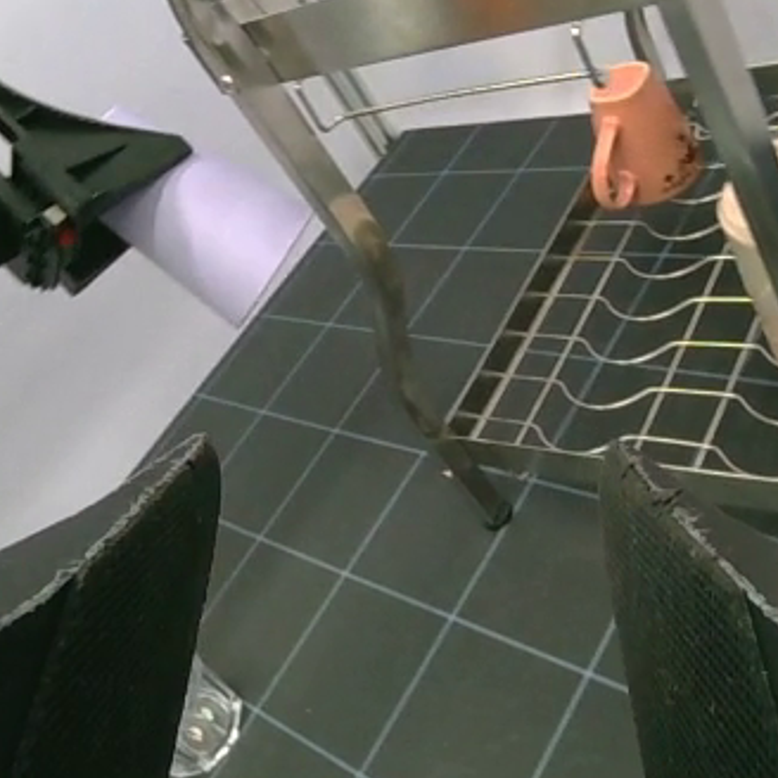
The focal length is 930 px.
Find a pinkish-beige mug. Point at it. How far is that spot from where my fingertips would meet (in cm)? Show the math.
Where the fingertips would meet: at (405, 464), depth ≈ 14.9 cm
Pinkish-beige mug: at (643, 138), depth ≈ 65.1 cm
Ahead = object depth − fingertip depth = 65.1 − 14.9 = 50.2 cm
Right of the fingertips ≈ 15.8 cm
Down from the fingertips ≈ -16.8 cm
Total distance = √(ahead² + right² + down²) = √(50.2² + 15.8² + (-16.8)²) = 55.2 cm
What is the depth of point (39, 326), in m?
0.87
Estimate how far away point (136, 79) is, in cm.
91.1
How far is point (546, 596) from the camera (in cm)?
56.6
